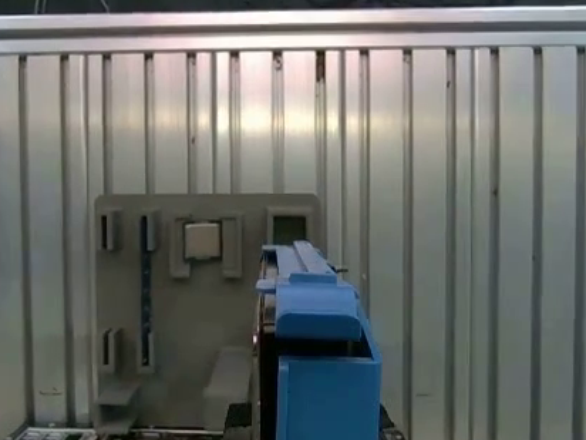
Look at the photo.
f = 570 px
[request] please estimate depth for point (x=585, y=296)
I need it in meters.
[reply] 0.539 m
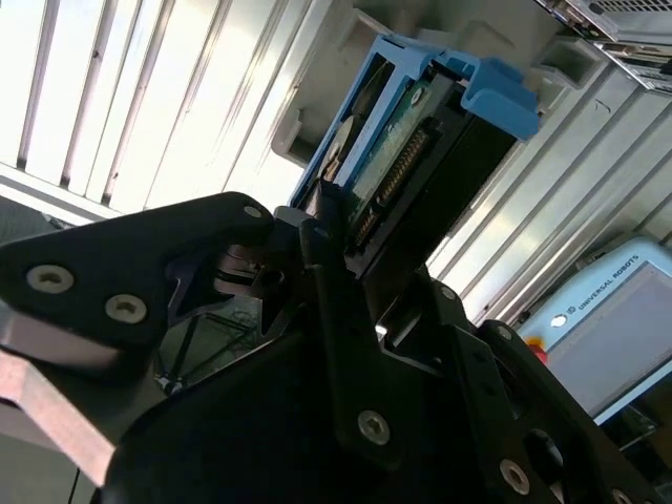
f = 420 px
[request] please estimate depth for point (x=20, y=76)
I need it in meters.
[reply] 0.359 m
